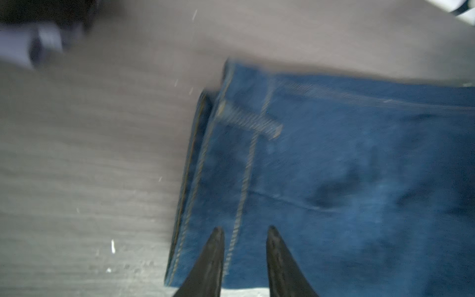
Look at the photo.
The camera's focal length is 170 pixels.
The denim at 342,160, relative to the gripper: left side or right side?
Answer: Right
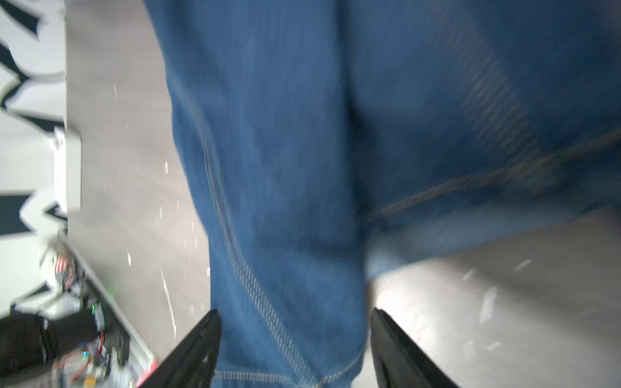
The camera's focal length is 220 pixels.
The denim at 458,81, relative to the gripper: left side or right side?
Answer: Right
